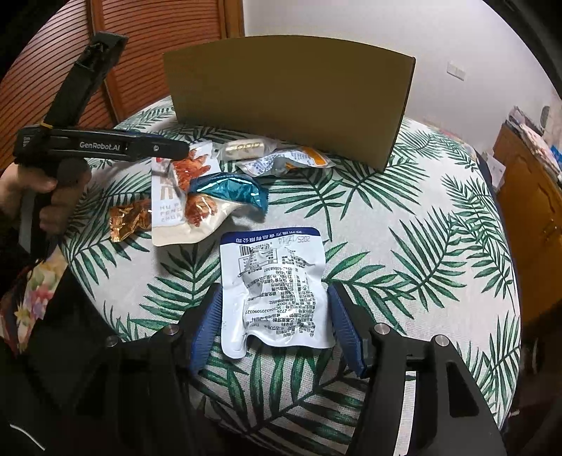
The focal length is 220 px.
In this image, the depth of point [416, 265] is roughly 5.2 in.
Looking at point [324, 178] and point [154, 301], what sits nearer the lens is point [154, 301].
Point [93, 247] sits 5.7 in from the camera.
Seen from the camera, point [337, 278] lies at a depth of 5.1 in.
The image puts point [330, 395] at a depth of 3.4 in.
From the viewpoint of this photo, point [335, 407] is 3.2 in away.
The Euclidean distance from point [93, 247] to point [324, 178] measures 8.8 in.
